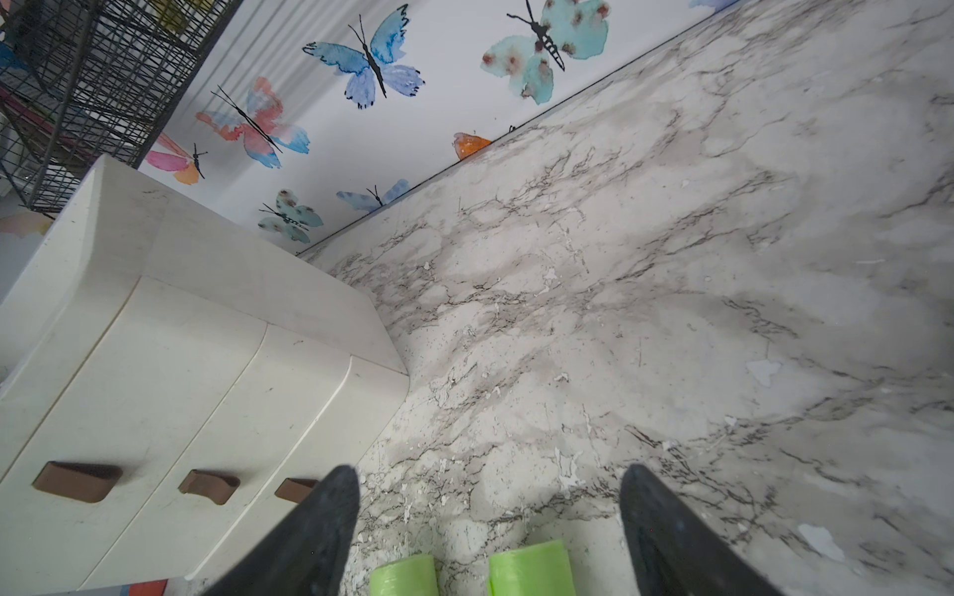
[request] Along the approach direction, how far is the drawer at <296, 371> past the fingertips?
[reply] Roughly 15.9 centimeters.
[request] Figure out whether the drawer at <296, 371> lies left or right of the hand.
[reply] Pretty sure it's left.
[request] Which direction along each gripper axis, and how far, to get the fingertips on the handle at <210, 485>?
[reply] The fingertips will meet the handle at <210, 485> after a gripper-frame move of 22.6 centimeters to the left, 16.8 centimeters down and 11.8 centimeters forward.
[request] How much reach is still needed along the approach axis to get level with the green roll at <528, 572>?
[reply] Roughly 4.4 centimeters ahead of the tips.
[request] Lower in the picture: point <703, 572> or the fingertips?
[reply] In the picture, point <703, 572> appears lower than the fingertips.
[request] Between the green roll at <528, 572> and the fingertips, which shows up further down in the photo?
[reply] In the photo, the green roll at <528, 572> appears further down.
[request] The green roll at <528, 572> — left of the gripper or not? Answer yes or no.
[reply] No
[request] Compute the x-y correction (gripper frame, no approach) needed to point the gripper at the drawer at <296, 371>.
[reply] In the gripper's frame, pointing the fingers straight at the drawer at <296, 371> calls for a shift of 15.5 centimeters to the left and 8.9 centimeters down.
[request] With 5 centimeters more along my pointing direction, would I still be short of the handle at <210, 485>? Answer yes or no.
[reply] Yes
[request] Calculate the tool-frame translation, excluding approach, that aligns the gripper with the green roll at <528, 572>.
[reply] Go 2.7 centimeters to the right and 13.3 centimeters down.
